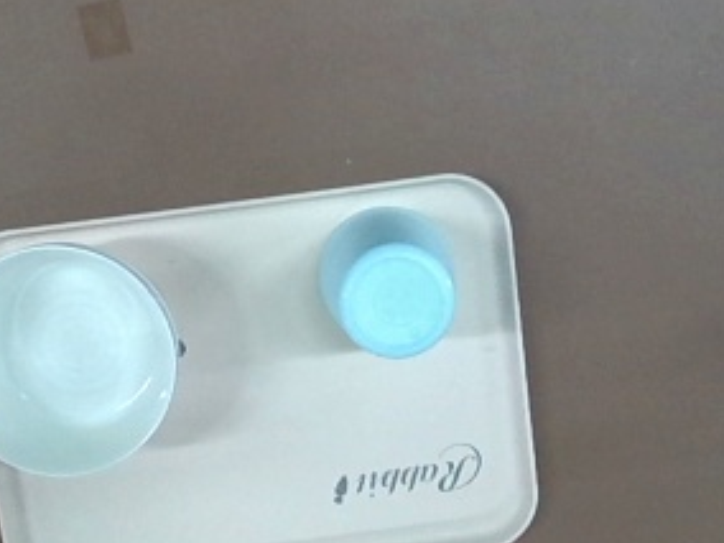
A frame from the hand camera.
Input: Roughly how far is point [279, 467] from point [434, 365] in the actual scene? I need it in centimetres. Number only.
Output: 10.7
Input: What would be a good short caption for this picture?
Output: Blue cup and pale bowl on a tray
Input: distance from camera to the bowl @ [57, 365]? I need it in centimetres. Number only.
Output: 53.9
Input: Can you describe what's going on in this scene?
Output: A pale tray with rounded corners and the word "Rabbit" printed on it sits on a brown surface. On it are a light blue cup and a pale bowl that is partly cut off at the left edge. A small tan square patch is visible on the surface near the top left.
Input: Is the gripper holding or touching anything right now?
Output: No gripper is visible in the photo, and nothing appears to be held.
